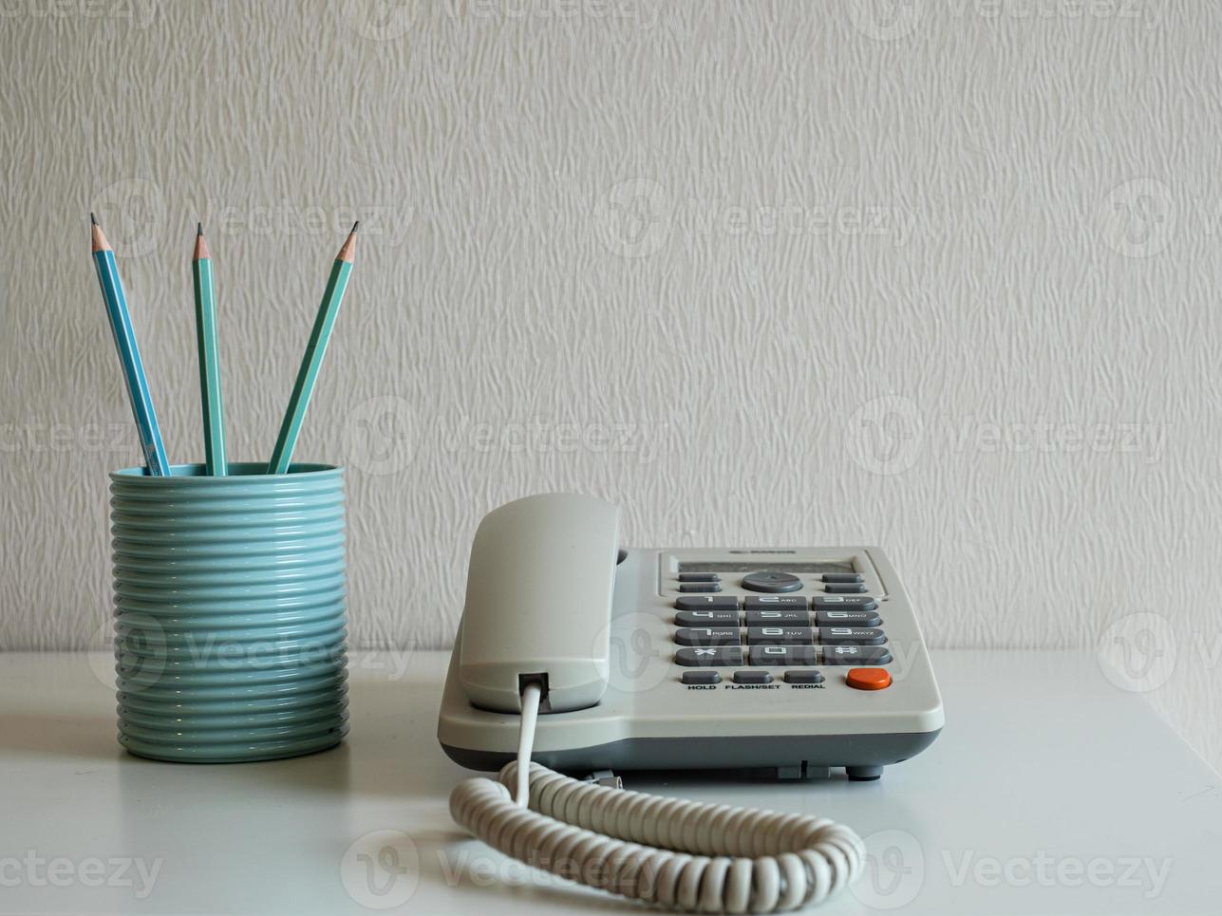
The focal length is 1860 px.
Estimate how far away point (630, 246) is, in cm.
81.9
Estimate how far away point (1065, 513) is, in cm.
83.2
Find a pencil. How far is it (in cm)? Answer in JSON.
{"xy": [128, 351], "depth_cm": 66.7}
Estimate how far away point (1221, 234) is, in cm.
81.9
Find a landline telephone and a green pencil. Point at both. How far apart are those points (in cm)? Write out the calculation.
Landline telephone: at (676, 703), depth ≈ 61.4 cm
Green pencil: at (208, 354), depth ≈ 68.2 cm
Offset in the image plane ≈ 20.9 cm
Depth offset = 68.2 − 61.4 = 6.8 cm
Total distance = √(offset in the image plane² + depth offset²) = √(20.9² + 6.8²) = 22.0 cm
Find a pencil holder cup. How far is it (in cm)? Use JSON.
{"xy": [229, 611], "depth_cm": 65.1}
